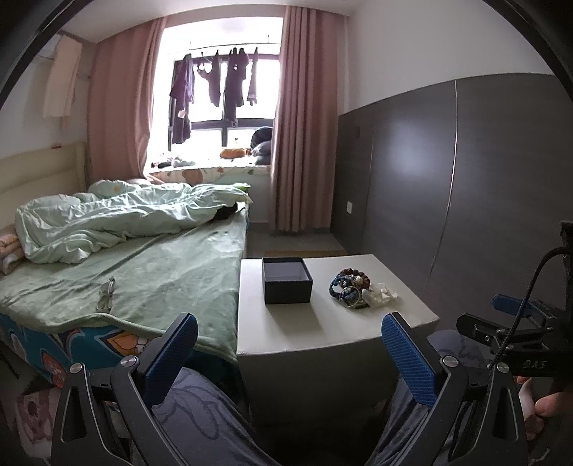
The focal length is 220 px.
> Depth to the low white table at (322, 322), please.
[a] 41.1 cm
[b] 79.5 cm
[a] 41.1 cm
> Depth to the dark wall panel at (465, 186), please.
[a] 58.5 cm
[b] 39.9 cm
[a] 58.5 cm
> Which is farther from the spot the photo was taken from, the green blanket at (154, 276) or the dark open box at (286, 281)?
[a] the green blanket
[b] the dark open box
[a] the green blanket
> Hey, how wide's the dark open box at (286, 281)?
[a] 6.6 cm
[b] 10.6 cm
[b] 10.6 cm
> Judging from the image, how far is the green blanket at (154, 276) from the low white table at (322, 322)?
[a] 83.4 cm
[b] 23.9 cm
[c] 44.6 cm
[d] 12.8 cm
[c] 44.6 cm
